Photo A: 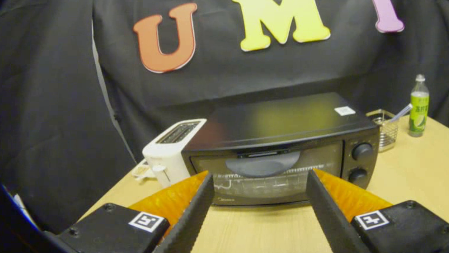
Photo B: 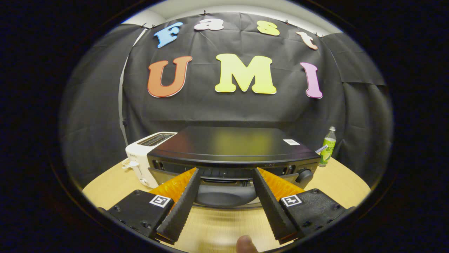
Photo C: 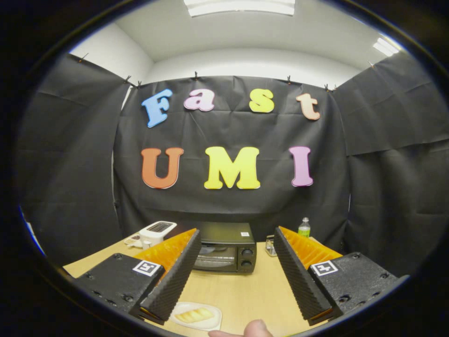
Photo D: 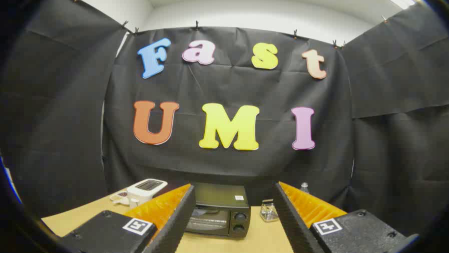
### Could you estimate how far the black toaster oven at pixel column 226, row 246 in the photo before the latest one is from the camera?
43 cm

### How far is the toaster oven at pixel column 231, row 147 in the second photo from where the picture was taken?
21 cm

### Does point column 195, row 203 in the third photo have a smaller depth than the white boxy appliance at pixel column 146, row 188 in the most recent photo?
No

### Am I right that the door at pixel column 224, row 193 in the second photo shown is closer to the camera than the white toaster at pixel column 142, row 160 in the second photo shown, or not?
Yes

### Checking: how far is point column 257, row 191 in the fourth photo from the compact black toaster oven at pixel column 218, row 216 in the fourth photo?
47 cm

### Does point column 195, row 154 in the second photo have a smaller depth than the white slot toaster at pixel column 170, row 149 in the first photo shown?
Yes

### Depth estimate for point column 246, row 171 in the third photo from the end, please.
16 cm

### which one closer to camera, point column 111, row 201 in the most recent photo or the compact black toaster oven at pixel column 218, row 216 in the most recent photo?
The compact black toaster oven at pixel column 218, row 216 in the most recent photo

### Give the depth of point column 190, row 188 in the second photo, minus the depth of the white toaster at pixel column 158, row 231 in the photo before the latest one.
-48 cm

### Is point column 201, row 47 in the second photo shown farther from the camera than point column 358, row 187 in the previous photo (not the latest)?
No

